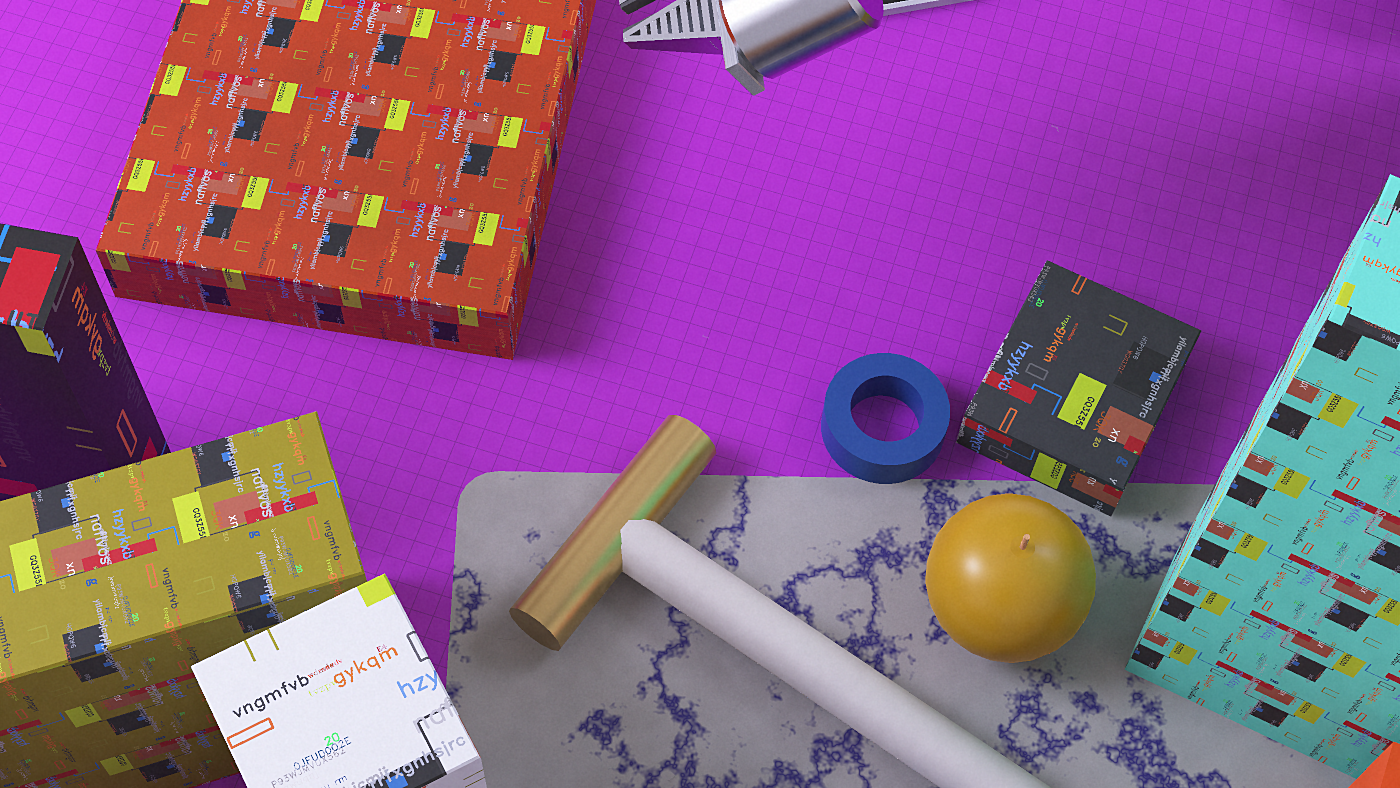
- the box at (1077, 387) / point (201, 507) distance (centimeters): 38.1
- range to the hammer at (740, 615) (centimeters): 88.2
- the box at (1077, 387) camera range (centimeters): 93.0
